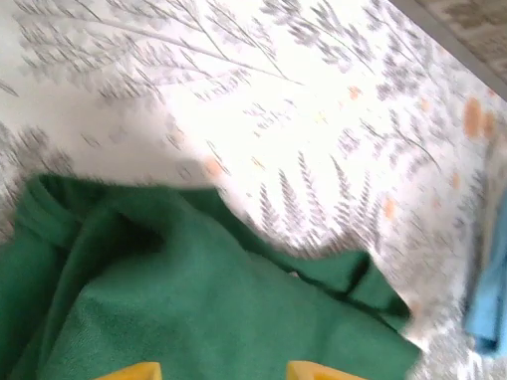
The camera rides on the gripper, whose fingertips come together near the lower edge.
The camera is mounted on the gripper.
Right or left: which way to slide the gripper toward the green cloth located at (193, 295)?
left
